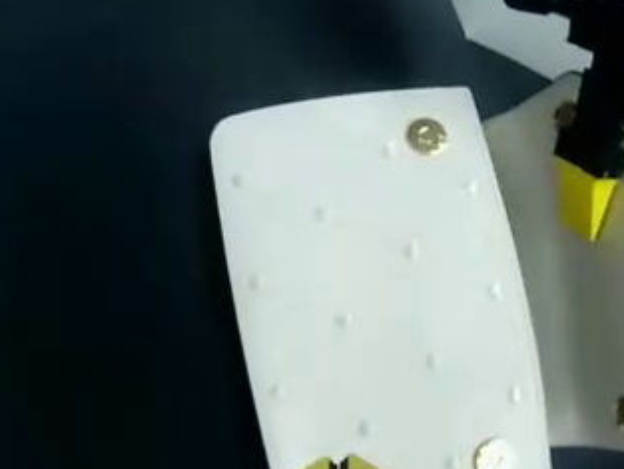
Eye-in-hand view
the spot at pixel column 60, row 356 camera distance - 17.0 centimeters
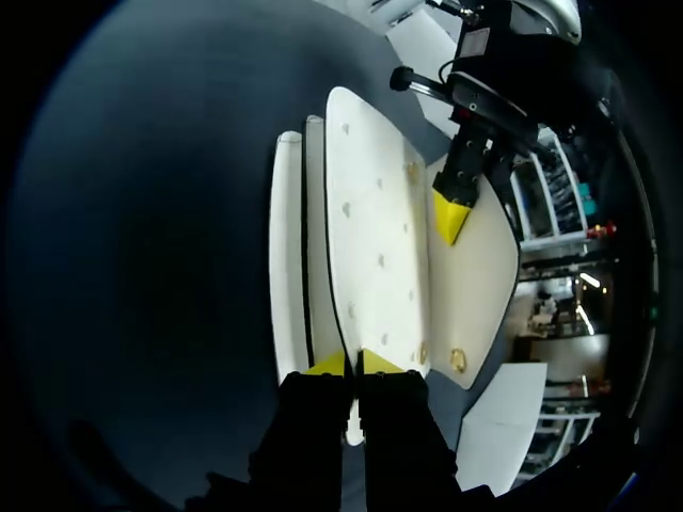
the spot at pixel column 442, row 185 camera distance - 13.8 centimeters
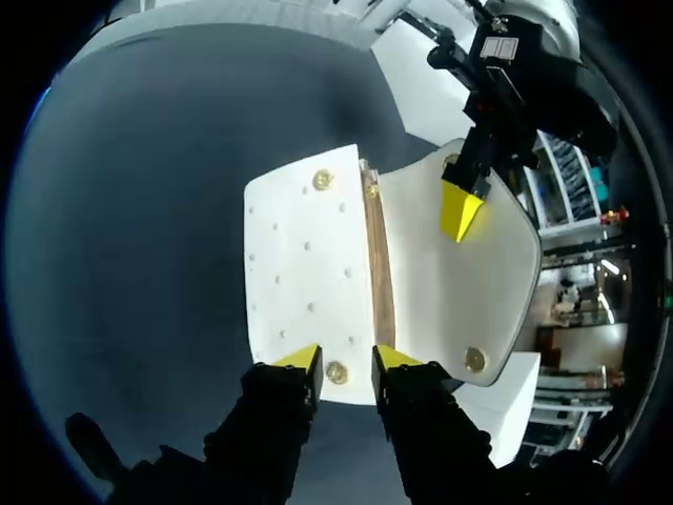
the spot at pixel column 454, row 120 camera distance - 36.6 centimeters
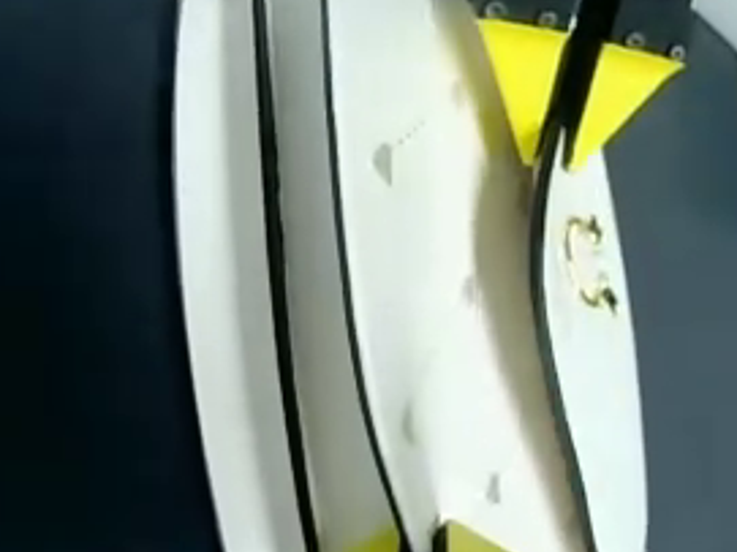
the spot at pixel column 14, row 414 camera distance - 11.4 centimeters
